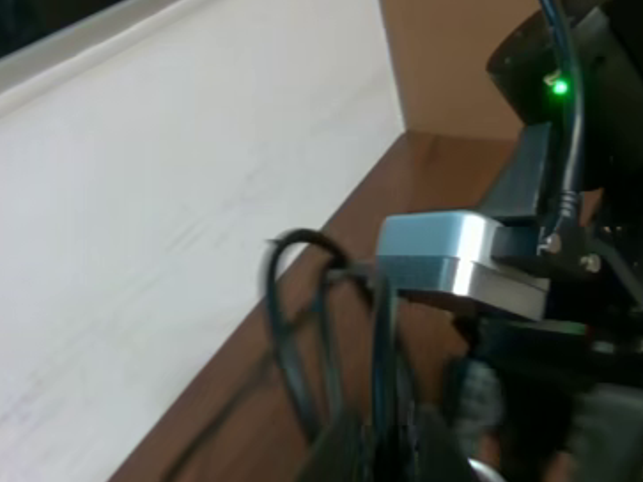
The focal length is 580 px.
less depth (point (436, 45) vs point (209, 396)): point (209, 396)
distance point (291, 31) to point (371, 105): 23 cm
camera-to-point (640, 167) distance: 20 cm
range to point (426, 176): 92 cm
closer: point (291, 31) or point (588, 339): point (588, 339)
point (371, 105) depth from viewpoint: 94 cm
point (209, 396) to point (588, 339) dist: 55 cm
